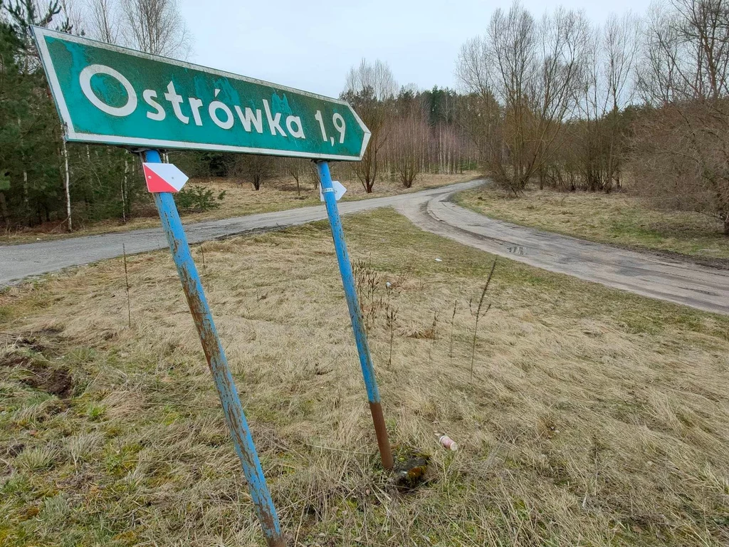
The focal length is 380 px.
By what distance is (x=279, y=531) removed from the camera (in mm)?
1387

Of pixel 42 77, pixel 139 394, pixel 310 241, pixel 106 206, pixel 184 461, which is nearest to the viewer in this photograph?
pixel 184 461

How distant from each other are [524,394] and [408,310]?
266cm

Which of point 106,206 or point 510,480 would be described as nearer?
point 510,480

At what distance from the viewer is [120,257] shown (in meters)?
8.12

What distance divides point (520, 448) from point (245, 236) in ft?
31.3

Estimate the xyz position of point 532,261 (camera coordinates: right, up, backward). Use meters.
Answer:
(4.59, 0.34, -10.31)

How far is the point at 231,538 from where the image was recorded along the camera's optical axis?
1.61 metres

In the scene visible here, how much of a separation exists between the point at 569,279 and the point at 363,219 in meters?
8.87

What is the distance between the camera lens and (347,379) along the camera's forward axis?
326 cm

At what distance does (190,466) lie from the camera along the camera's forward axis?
6.71ft

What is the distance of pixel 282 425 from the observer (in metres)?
2.52

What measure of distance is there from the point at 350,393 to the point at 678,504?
2.01 m

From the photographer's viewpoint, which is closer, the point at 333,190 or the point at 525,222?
the point at 333,190

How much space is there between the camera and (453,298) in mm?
6430

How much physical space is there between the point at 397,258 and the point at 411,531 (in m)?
8.07

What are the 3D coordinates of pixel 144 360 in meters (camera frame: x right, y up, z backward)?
(-2.00, -0.79, -3.44)

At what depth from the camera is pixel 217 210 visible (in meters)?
19.5

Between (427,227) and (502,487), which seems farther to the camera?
(427,227)

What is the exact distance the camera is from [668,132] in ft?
40.6

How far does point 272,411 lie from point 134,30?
2333 cm

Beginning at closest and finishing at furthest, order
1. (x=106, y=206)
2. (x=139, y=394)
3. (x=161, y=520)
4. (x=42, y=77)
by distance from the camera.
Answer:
(x=161, y=520)
(x=139, y=394)
(x=42, y=77)
(x=106, y=206)

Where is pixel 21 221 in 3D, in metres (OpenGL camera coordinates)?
(-12.85, 1.93, -14.17)
